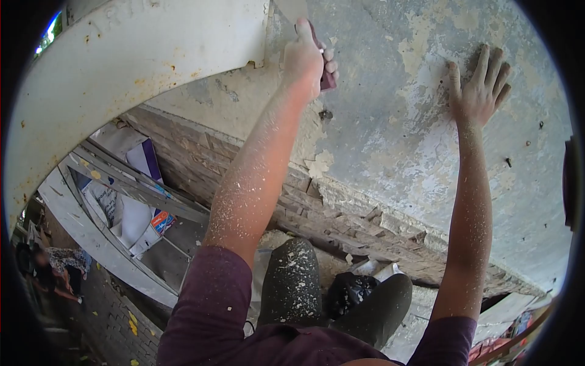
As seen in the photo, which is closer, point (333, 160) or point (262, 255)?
point (333, 160)

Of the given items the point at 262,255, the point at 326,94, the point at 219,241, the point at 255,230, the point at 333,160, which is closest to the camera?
the point at 219,241

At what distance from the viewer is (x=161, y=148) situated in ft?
3.18

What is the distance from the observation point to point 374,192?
1.634 ft

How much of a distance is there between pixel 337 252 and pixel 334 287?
0.39m

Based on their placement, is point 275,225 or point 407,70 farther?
point 275,225

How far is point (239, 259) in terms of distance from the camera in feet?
0.70

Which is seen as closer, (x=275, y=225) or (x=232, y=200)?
(x=232, y=200)

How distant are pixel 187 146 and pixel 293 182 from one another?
1.770ft

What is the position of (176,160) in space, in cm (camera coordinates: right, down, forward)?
(-73.1, -14.5, 100.9)

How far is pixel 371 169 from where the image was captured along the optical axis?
17.22 inches

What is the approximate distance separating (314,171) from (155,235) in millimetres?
1548

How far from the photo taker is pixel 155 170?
1087 millimetres

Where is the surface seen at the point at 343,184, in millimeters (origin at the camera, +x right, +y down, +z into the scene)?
(148, 1, 532)

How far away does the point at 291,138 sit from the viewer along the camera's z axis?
23.8 cm

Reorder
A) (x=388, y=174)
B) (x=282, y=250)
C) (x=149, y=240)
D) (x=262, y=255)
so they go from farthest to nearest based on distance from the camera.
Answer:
(x=149, y=240) > (x=262, y=255) > (x=282, y=250) > (x=388, y=174)

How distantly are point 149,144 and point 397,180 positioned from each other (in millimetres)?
1334

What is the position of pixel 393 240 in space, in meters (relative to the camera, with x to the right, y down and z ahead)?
(0.381, 0.213, 0.610)

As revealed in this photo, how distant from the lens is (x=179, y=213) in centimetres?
55.9

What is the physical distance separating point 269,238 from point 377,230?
0.52 meters

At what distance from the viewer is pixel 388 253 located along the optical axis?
745mm

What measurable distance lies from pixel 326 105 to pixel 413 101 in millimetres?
172

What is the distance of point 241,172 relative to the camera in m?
0.22
